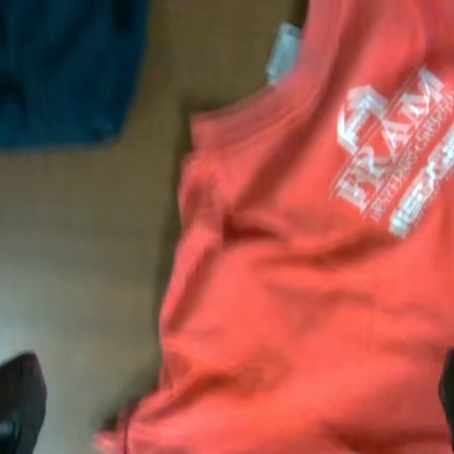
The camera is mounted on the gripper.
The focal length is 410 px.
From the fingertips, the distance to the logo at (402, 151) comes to 23.9 centimeters.
